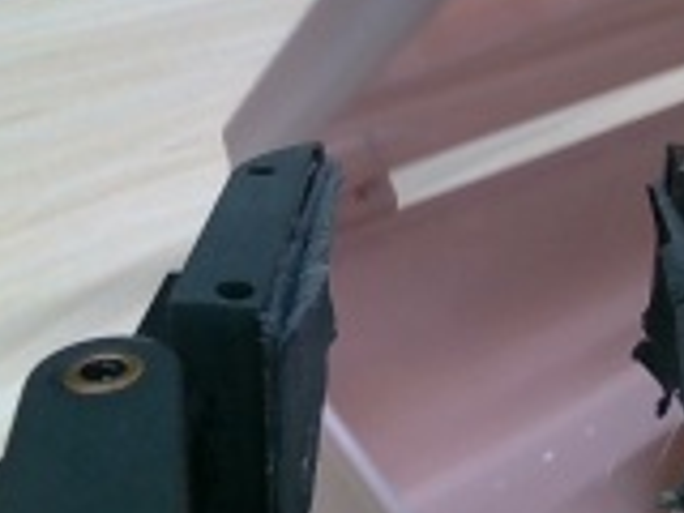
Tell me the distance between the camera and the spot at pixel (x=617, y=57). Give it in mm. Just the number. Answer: 230
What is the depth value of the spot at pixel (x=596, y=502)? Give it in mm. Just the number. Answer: 303
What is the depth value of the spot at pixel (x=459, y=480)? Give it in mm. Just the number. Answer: 306
